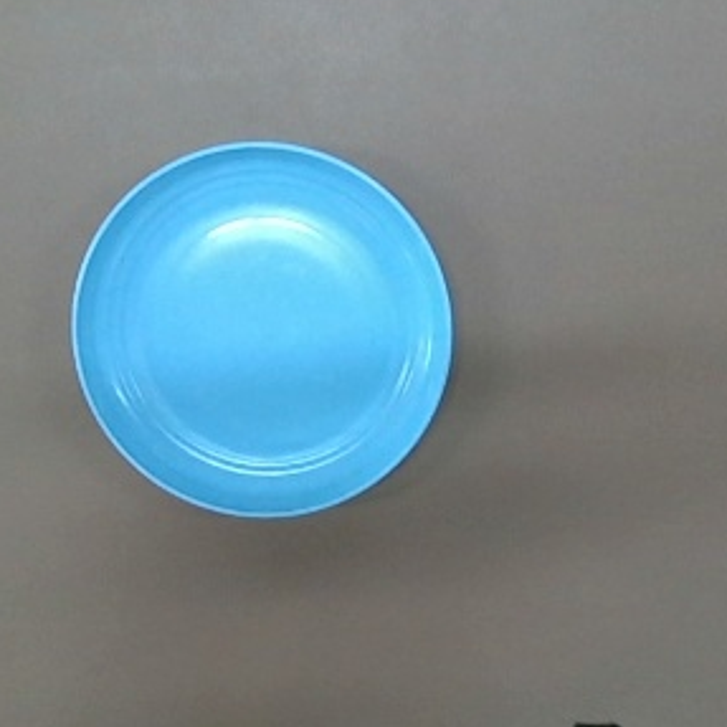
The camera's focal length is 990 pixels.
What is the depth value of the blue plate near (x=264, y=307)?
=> approximately 52.3 cm
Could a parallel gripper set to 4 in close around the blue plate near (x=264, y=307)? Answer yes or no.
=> no
